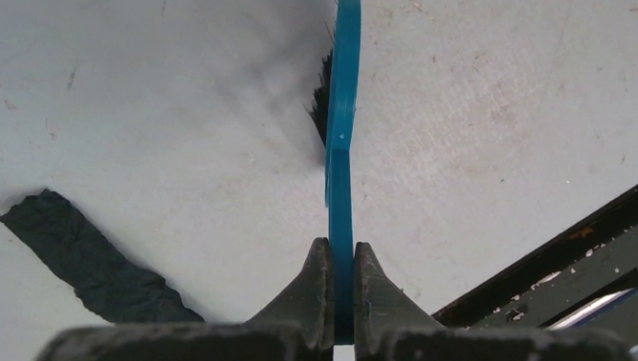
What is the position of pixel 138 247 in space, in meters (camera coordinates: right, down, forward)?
(-0.109, 0.041, 0.258)

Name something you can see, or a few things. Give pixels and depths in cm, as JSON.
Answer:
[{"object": "black strip", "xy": [92, 261], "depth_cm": 25.0}, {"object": "brush", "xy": [343, 85], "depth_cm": 15.5}]

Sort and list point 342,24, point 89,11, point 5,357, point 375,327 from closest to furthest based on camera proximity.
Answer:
point 375,327 < point 342,24 < point 89,11 < point 5,357

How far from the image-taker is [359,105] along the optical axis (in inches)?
9.32

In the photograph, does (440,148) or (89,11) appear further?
(440,148)

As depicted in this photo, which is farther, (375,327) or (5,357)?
(5,357)

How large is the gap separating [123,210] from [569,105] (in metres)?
0.28

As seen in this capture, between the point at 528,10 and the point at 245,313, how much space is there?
25.9 cm

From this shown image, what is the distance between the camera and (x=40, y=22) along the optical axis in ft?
0.69

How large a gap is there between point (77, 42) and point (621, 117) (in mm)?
319

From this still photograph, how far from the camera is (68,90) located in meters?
0.22

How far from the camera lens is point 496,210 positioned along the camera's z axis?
269mm

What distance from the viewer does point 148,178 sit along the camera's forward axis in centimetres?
24.3

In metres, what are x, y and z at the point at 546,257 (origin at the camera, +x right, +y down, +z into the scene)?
(0.171, 0.058, 0.290)

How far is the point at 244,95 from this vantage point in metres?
0.23

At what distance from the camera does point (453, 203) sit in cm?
26.5

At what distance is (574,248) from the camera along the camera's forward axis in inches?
11.27
